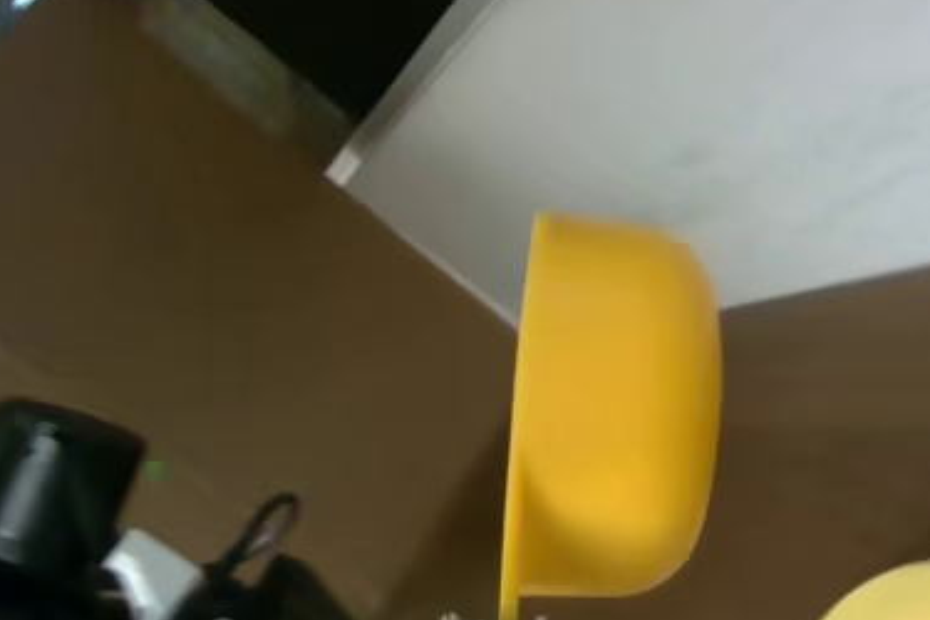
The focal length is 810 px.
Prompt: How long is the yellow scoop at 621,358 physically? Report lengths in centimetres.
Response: About 4.9 cm.

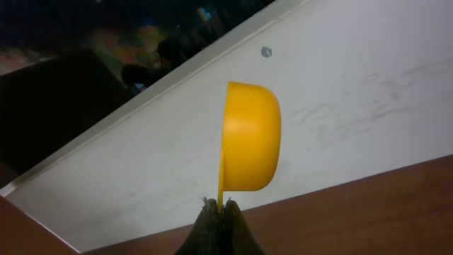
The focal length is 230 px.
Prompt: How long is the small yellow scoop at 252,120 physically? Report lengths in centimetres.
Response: About 5.0 cm.

